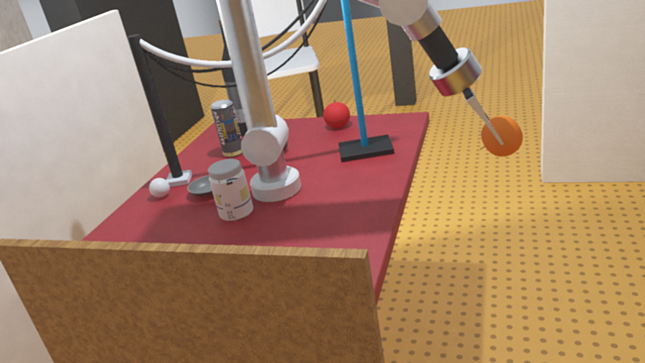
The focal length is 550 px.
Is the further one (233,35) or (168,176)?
(168,176)

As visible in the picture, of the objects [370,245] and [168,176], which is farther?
[168,176]

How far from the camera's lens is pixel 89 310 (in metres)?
0.942

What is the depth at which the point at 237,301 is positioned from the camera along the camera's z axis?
83.0 centimetres

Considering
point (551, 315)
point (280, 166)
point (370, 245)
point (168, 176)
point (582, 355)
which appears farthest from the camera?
point (551, 315)

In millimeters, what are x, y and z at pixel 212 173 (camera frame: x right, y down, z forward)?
(-207, -15, 1033)

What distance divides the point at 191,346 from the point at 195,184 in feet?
1.345

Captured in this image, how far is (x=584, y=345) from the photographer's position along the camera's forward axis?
146.3 cm

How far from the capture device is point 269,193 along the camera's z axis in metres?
1.104

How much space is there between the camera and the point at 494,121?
3.332 feet

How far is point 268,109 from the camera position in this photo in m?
1.056

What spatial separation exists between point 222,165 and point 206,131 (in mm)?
528

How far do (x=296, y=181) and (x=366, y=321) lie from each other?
417mm

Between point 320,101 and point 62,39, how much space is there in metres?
1.513

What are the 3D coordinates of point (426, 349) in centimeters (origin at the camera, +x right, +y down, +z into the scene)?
(29.0, 46.9, 154.0)

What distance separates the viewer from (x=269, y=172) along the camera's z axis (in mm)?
1106

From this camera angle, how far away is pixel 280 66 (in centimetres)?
116.6

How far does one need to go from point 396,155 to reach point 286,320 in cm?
52.4

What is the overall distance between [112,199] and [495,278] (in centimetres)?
118.1

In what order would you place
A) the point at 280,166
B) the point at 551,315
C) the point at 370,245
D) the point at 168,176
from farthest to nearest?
1. the point at 551,315
2. the point at 168,176
3. the point at 280,166
4. the point at 370,245

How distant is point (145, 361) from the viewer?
969 millimetres

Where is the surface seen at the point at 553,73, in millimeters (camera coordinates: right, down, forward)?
(840, -394, 2008)

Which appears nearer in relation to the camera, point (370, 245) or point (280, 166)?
point (370, 245)
